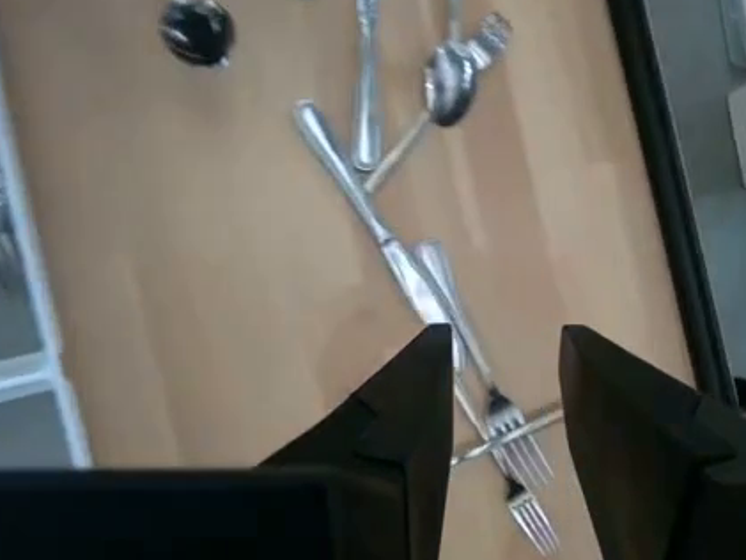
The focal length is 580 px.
The gripper's vertical error to the slim utensil handle at (310, 121), expressed in its own frame, is 0.6 centimetres up.
Relative to the gripper, the slim utensil handle at (310, 121) is on the left.
Along the tool axis, the slim utensil handle at (310, 121) sits beyond the tool tip by 30.7 centimetres.
